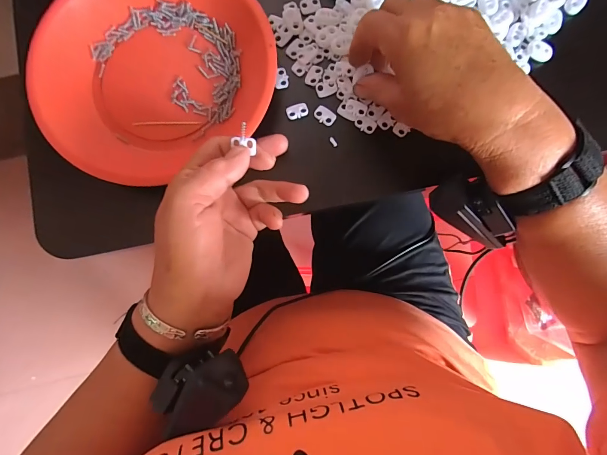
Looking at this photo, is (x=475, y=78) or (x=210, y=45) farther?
(x=210, y=45)

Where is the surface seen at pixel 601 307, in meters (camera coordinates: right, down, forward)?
(0.209, 0.056, 0.232)

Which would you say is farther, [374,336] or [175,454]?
[374,336]

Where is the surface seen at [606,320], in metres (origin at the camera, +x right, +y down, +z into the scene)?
(0.214, 0.066, 0.234)

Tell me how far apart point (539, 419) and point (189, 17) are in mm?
395

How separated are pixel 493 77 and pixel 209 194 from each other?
7.29 inches

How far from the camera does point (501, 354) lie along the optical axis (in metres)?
0.576

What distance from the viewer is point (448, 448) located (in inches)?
6.35

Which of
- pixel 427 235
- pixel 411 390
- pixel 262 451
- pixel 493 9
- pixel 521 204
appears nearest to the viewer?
pixel 262 451

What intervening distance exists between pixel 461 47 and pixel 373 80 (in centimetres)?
7.0

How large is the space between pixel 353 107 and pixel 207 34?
14.4 centimetres

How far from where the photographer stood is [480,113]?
0.200m

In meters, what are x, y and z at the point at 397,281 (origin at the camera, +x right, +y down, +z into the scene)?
(0.113, 0.065, 0.399)

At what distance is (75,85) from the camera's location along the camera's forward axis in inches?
11.12

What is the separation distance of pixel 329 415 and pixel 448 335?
0.201 m

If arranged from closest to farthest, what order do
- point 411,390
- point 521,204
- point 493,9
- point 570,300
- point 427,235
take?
point 411,390 < point 521,204 < point 570,300 < point 493,9 < point 427,235

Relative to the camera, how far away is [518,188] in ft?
0.709

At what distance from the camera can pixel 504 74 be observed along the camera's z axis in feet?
0.651

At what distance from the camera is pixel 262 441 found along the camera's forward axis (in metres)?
0.183

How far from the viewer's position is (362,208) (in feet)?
1.323

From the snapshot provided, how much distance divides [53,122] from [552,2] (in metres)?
0.438

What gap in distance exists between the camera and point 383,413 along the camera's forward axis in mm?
186
